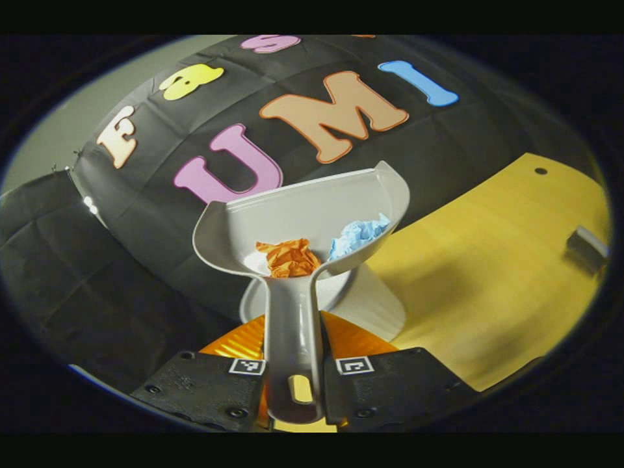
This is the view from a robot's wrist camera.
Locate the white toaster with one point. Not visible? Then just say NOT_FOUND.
NOT_FOUND
Distance of the spot at (x=228, y=156) from the lens? In centimeters, please. A rough figure will do.
45 cm.
Point to the blue paper ball, then give the depth in centimeters. Not visible? Then just say NOT_FOUND.
(x=357, y=235), 17 cm
distance camera the spot at (x=227, y=102)
In centimeters, please. A rough figure will do.
Roughly 37 cm from the viewpoint.
Point to an orange paper ball, then give the depth in centimeters. Not visible? Then just say NOT_FOUND.
(x=287, y=257), 18 cm
